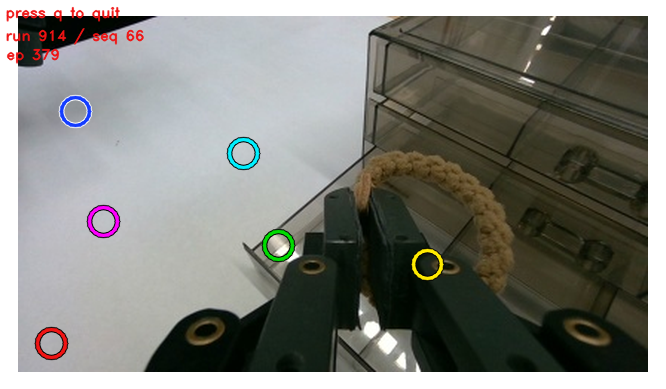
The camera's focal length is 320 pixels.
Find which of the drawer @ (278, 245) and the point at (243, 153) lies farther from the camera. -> the point at (243, 153)
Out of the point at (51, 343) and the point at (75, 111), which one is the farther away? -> the point at (75, 111)
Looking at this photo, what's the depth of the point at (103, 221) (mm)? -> roughly 220 mm
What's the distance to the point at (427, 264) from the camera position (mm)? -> roughly 71 mm
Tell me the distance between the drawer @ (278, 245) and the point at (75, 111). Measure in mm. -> roughly 260 mm
